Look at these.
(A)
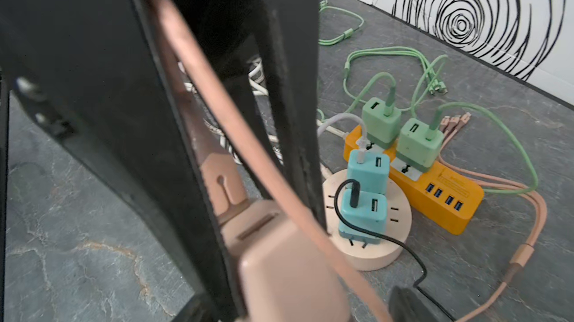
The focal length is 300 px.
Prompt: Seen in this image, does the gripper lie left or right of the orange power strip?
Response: Left

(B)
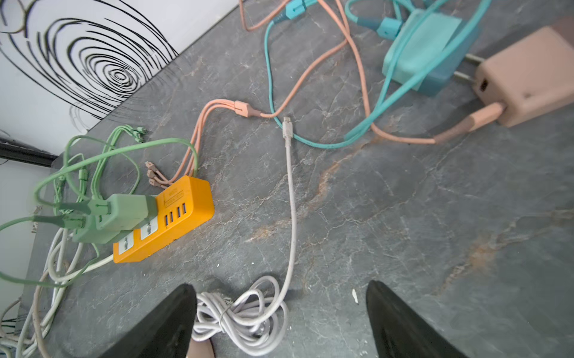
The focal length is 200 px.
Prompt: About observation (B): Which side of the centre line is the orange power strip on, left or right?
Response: Left

